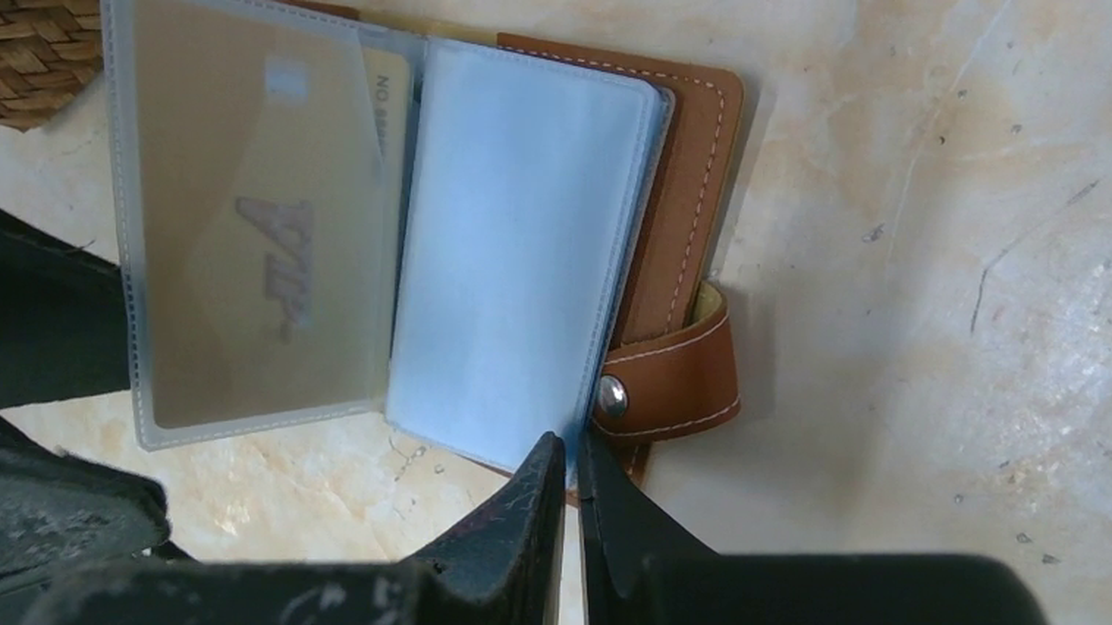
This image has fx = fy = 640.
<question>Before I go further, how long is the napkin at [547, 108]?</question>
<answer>I don't see a napkin.</answer>
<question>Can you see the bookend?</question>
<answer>no</answer>
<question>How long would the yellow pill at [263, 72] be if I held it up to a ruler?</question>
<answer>I can't answer that: there isn't a yellow pill in the photo.</answer>
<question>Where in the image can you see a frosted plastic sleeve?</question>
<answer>[511, 250]</answer>
